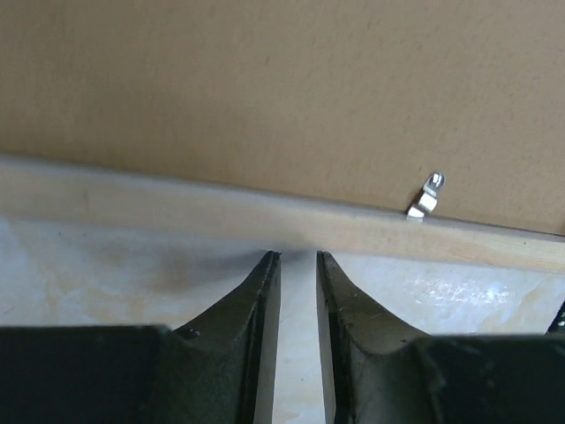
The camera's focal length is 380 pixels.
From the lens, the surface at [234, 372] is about 45 mm away.
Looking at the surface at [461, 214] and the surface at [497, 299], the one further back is the surface at [497, 299].
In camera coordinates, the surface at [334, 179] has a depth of 144 mm.
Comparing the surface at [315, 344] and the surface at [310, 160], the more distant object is the surface at [315, 344].
